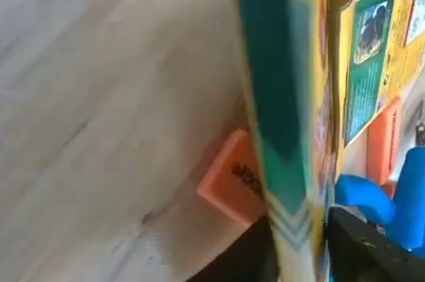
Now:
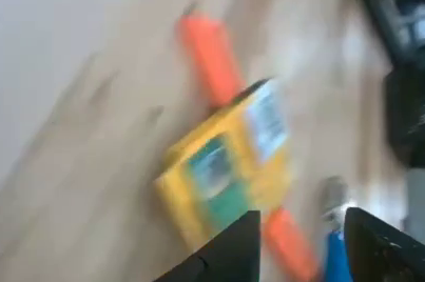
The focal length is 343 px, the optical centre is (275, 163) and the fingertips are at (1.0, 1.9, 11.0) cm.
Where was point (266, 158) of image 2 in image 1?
[414, 36]
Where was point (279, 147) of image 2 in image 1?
out of view
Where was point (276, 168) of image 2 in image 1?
[414, 53]
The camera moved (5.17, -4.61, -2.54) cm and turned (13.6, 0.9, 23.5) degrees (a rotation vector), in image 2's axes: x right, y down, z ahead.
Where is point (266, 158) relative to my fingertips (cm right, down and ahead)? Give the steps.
Match in image 1: (414, 36)
Lens distortion: small
Without the rotation = (414, 36) rotated by (-13.6, -0.9, -23.5) degrees = (357, 81)
Disparity in x = 357 - 266 = 91 px
Pixels from centre = 357 - 275 = 82 px
Depth = (focal length · move right - pixels from centre · move ahead) / disparity = (343 · 5.17 - 82 · (-2.54)) / 91 = (1773.31 - (-208.28)) / 91 = 1981.59 / 91 = 21.8 cm
Right of the camera = (x - centre x) · depth / focal length = (266 - 275) · 21.8 / 343 = -0.6 cm
Down from the camera = (y - centre y) · depth / focal length = (158 - 163) · 21.8 / 343 = -0.3 cm
From the fingertips = (right, down, depth) - fingertips = (-0.6, -0.3, 21.8) - (1.0, 1.9, 11.0) = (-1.6, -2.2, 10.8) cm
If I closed now, would that point be between the fingertips? no
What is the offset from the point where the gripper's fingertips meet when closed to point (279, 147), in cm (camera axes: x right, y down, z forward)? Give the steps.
Match in image 1: out of view, so can't triangulate
Estimated depth ≈ 22.4 cm
Right of the camera = (x - centre x) · depth / focal length = (279 - 275) · 22.4 / 343 = 0.3 cm
Down from the camera = (y - centre y) · depth / focal length = (147 - 163) · 22.4 / 343 = -1.0 cm
From the fingertips = (right, down, depth) - fingertips = (0.3, -1.0, 22.4) - (1.0, 1.9, 11.0) = (-0.7, -2.9, 11.4) cm
If I closed now, would that point be between the fingertips? no
